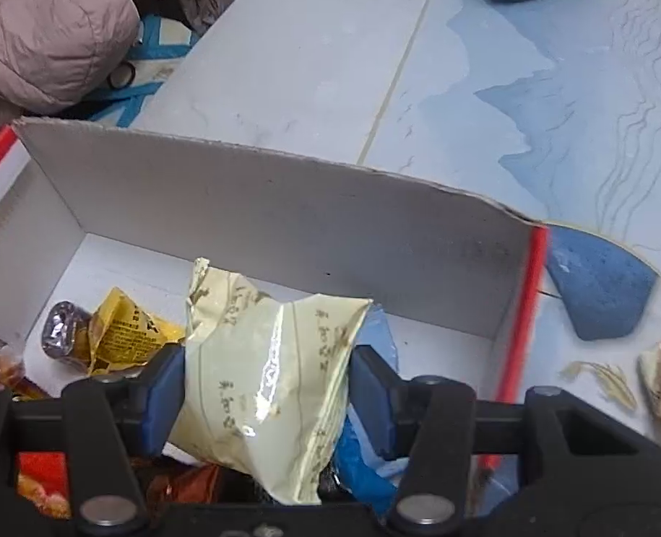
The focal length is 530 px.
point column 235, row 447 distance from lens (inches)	5.0
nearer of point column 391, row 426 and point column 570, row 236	point column 391, row 426
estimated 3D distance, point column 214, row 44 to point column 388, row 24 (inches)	6.1
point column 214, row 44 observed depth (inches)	17.3
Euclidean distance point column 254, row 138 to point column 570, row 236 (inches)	8.8
